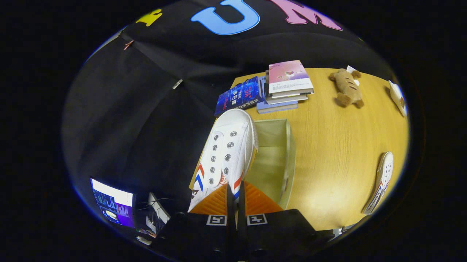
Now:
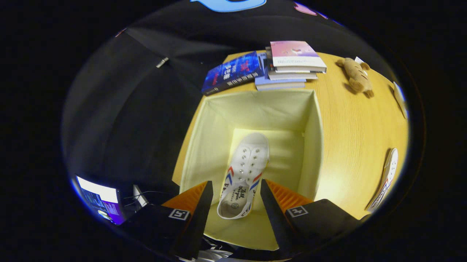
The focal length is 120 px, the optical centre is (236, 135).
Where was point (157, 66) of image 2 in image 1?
[173, 87]
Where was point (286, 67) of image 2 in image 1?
[279, 93]
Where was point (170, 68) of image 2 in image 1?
[184, 90]
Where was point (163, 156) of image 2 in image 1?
[180, 168]
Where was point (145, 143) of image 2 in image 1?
[163, 156]
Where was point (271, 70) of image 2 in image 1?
[268, 96]
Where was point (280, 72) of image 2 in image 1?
[275, 97]
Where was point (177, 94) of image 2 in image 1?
[192, 114]
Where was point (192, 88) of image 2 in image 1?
[206, 110]
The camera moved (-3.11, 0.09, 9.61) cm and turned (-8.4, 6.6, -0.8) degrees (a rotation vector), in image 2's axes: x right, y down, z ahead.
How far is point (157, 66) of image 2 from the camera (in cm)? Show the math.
Same point in image 1: (173, 87)
Lens distortion: too large to triangulate
Depth by eye ≈ 54.4 cm
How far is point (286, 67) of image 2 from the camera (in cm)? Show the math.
Same point in image 1: (279, 93)
Lens distortion: too large to triangulate
Depth by eye ≈ 26.8 cm
